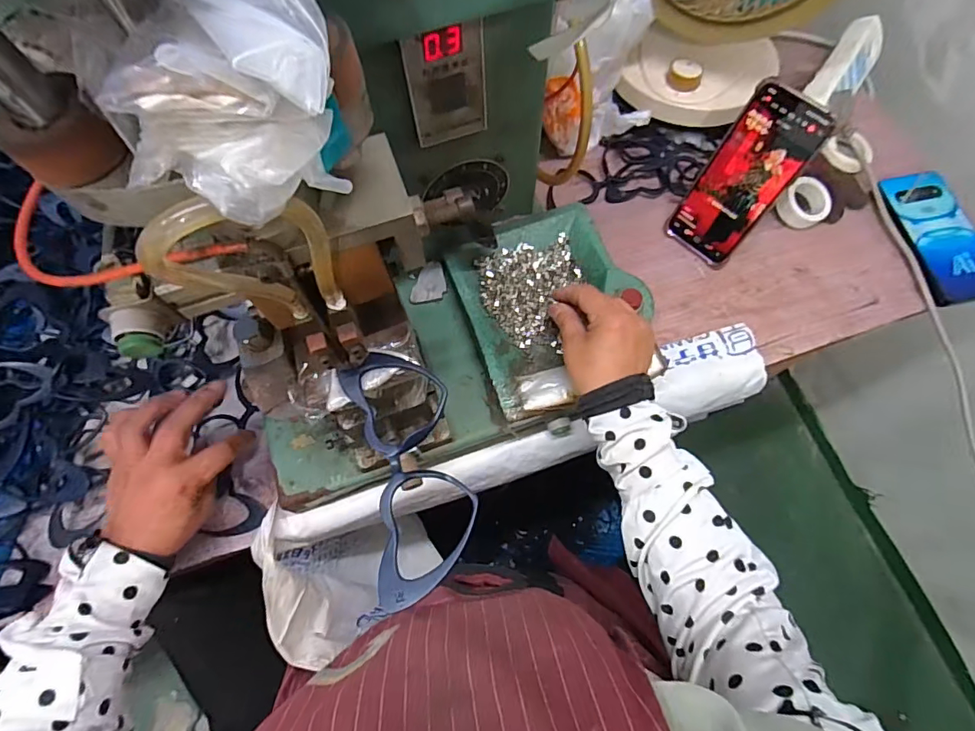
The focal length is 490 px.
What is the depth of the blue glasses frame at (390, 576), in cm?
28.5
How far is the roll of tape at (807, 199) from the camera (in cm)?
55.1
